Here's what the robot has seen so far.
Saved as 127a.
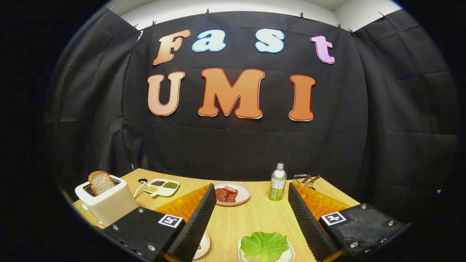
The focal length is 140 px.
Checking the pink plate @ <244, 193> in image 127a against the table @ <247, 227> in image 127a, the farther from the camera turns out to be the pink plate.
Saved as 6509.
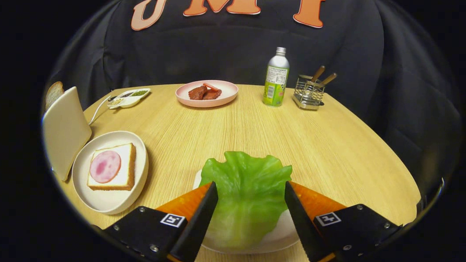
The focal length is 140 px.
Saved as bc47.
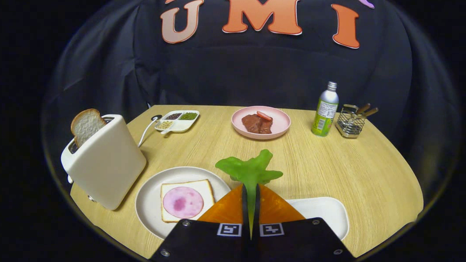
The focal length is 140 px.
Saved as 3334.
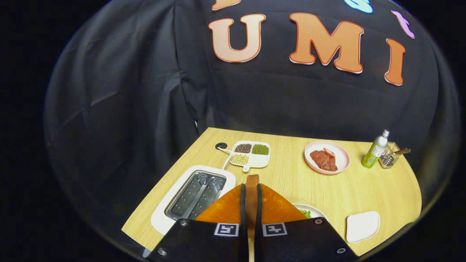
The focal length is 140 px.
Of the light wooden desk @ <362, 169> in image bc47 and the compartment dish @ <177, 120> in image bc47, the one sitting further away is the compartment dish.
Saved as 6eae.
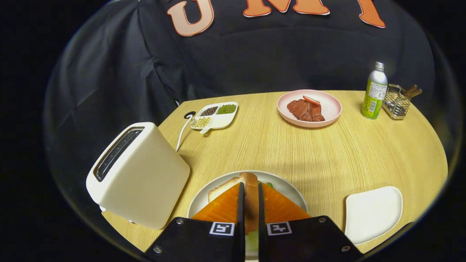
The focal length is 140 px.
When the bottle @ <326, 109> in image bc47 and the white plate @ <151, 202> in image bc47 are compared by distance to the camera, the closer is the white plate.
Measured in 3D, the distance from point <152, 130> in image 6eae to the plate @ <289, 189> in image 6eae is 10.1 inches.
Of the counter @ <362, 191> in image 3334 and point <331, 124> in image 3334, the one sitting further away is point <331, 124> in image 3334.
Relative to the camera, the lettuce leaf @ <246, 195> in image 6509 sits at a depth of 6.1 inches.
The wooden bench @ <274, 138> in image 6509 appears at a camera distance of 11.3 inches.
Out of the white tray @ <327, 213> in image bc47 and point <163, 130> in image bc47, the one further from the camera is point <163, 130> in image bc47.
